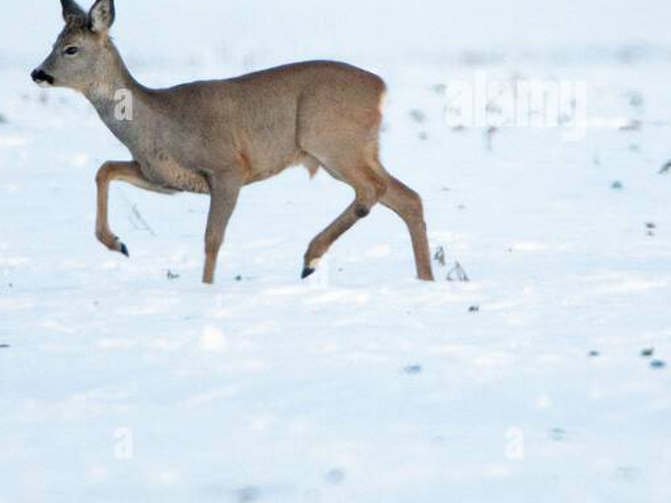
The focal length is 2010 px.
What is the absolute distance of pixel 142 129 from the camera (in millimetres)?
10663

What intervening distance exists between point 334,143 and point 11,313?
6.50 ft

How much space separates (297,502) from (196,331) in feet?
9.26

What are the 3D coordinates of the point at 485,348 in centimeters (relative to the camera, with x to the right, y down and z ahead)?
(63, 41, 851)

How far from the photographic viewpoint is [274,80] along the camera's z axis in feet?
34.7

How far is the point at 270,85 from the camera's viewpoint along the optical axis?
10.5 metres

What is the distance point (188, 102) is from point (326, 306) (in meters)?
1.67

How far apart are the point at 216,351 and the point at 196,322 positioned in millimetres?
672

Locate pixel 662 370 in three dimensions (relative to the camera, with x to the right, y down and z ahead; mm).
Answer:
(1307, 480, 7981)

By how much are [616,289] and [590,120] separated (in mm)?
8285

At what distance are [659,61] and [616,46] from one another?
2213 millimetres

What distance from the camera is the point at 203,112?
34.6ft

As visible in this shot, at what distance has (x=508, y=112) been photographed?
743 inches

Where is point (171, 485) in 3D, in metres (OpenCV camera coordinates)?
(-0.52, 0.74, 6.48)

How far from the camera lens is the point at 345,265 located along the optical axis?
1125cm

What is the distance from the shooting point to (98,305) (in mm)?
9762

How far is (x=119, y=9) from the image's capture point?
30.5m

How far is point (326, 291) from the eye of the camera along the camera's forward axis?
9.97 metres
